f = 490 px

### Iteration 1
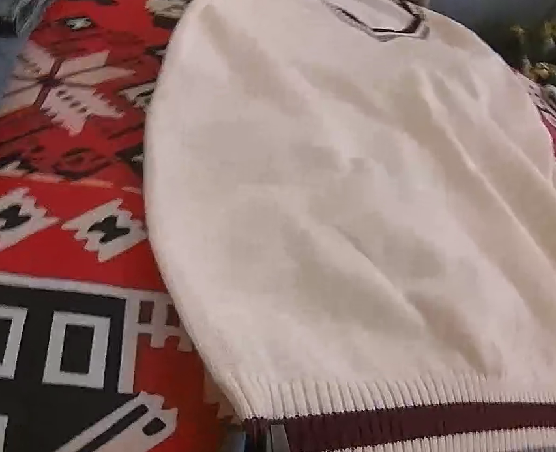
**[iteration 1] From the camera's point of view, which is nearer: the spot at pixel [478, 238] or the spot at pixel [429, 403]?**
I'd say the spot at pixel [429, 403].


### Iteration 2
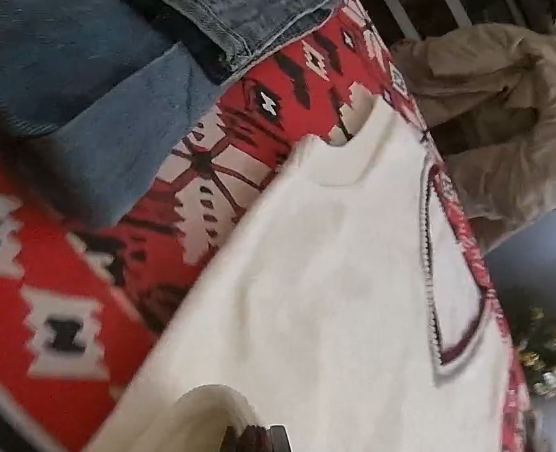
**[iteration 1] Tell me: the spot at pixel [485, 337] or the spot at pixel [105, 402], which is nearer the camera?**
That would be the spot at pixel [105, 402].


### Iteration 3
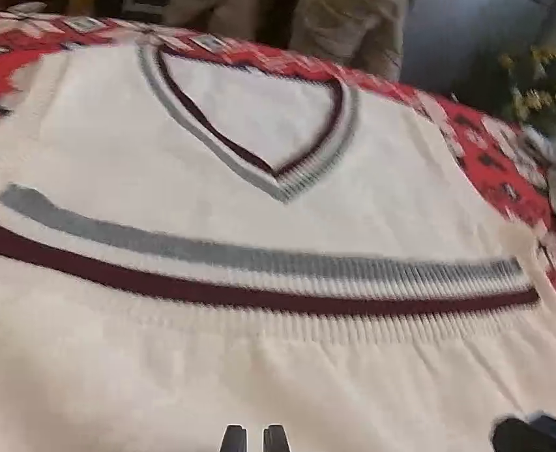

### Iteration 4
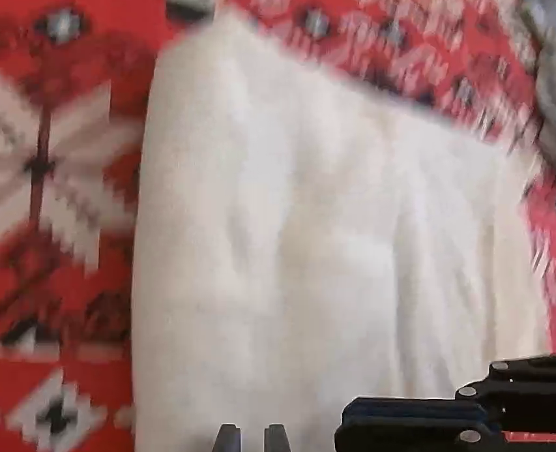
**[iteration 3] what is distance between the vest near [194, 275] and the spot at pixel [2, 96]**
It comes to 217 millimetres.

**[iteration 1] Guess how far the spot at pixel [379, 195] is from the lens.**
Approximately 267 millimetres.


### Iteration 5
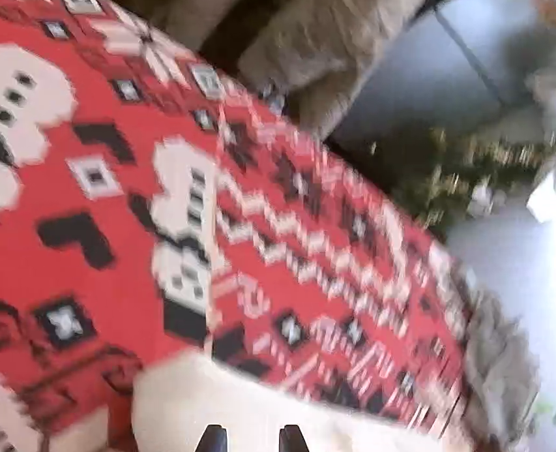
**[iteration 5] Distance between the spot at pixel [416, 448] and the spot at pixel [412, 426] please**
Around 42 millimetres, point to point.

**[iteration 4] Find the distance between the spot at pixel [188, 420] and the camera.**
169 millimetres or so.

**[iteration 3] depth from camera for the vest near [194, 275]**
Its depth is about 233 millimetres.

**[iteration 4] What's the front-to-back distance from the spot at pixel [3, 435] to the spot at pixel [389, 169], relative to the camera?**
Looks like 115 millimetres.

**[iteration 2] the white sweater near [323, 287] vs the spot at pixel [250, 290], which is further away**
the white sweater near [323, 287]

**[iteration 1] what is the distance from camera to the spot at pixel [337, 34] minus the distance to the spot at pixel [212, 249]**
203 millimetres.

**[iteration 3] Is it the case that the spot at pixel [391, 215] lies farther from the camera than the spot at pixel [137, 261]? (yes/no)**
yes

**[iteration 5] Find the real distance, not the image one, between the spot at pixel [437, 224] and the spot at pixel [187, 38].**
Somewhere around 1035 millimetres.

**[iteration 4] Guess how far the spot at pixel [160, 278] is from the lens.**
173 millimetres, roughly.

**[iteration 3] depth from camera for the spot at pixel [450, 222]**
Maybe 348 millimetres.

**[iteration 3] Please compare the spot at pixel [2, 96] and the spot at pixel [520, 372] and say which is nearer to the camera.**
The spot at pixel [520, 372], it seems.

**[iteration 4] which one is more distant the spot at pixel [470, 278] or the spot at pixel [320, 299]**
the spot at pixel [470, 278]

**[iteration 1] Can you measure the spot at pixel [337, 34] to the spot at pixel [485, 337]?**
Estimated: 292 millimetres.

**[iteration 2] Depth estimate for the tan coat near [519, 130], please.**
I'd estimate 1026 millimetres.

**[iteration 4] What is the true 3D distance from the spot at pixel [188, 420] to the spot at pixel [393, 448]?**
~78 millimetres

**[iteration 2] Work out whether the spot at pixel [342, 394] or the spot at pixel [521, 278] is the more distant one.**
It's the spot at pixel [521, 278].

